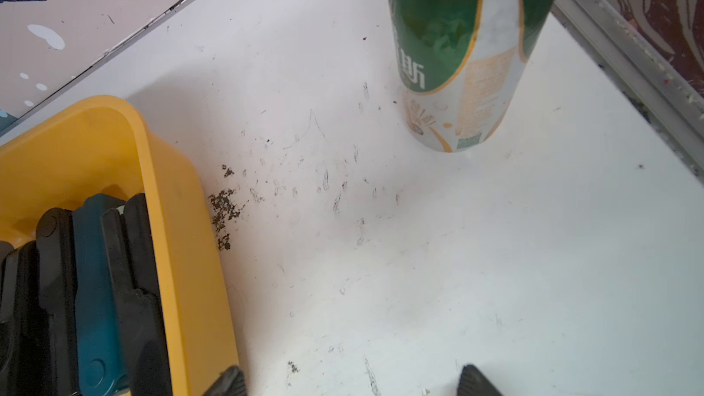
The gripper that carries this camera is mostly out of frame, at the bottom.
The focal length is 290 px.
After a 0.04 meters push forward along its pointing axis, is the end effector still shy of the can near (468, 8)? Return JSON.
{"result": true}
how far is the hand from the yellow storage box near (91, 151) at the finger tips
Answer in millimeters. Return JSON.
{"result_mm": 250}
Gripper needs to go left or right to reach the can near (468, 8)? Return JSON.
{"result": "right"}
